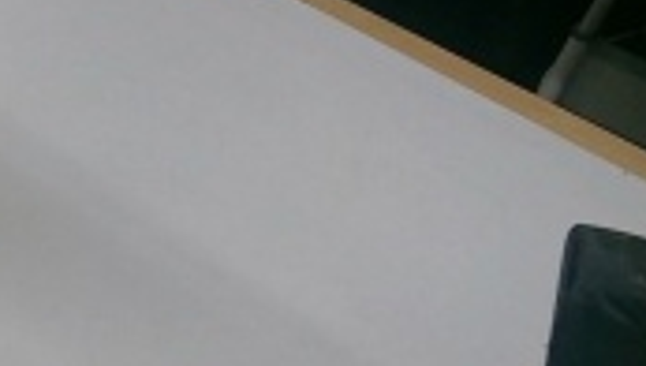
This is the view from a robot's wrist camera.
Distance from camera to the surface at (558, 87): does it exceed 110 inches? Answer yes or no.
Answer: No
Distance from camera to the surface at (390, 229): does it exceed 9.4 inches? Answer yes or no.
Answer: Yes
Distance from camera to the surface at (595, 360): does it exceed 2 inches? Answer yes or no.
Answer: Yes
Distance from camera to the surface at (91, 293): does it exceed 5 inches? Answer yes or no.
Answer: Yes
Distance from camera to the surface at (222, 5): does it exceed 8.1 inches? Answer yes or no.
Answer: Yes
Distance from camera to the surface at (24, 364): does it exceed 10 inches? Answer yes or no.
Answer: No
